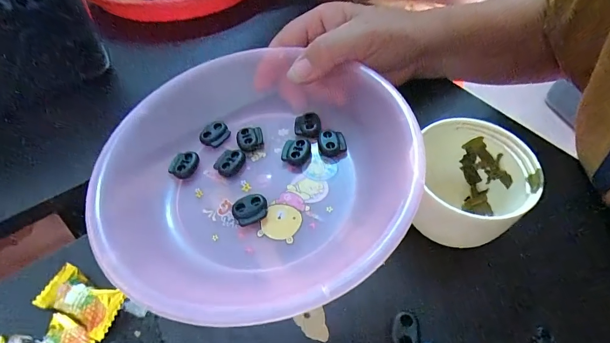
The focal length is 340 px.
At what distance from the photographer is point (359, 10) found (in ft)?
0.80

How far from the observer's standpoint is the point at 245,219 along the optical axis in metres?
0.21

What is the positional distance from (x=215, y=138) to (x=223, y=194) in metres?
0.05

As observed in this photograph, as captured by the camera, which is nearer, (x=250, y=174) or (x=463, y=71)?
(x=250, y=174)

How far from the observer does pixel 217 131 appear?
25.3cm

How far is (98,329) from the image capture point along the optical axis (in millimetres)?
175

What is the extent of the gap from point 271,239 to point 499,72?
0.878 feet

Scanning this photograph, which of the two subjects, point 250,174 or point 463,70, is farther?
point 463,70

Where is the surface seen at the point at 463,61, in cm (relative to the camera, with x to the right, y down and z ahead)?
(13.8, -9.5, 29.5)

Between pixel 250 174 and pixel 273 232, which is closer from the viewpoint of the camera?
pixel 273 232

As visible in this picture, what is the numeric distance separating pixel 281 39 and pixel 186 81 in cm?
7.9

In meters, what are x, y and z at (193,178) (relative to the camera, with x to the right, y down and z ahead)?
(-0.077, 0.005, 0.236)

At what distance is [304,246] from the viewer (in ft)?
0.64

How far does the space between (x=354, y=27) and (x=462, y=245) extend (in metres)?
0.16

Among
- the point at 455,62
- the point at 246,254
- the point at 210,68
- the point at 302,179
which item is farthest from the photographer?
the point at 455,62

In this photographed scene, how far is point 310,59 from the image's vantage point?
0.769 feet

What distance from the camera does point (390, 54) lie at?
0.813 ft

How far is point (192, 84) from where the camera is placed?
0.850 feet

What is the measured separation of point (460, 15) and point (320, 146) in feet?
0.54

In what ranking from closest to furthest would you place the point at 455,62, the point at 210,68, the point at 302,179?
the point at 302,179
the point at 210,68
the point at 455,62

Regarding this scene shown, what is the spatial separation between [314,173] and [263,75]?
0.09 m

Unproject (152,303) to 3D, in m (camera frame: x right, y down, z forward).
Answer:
(-0.069, 0.060, 0.154)

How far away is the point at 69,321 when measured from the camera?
0.18 meters
